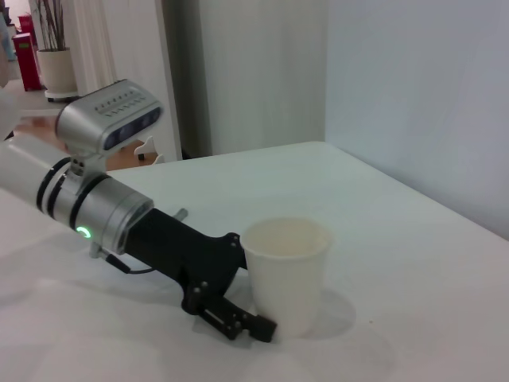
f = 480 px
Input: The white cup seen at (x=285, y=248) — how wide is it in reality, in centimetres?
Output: Somewhere near 5.9 centimetres.
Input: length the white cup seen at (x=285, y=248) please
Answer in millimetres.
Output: 97 millimetres or so.
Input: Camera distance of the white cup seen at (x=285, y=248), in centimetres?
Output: Around 40.6 centimetres.
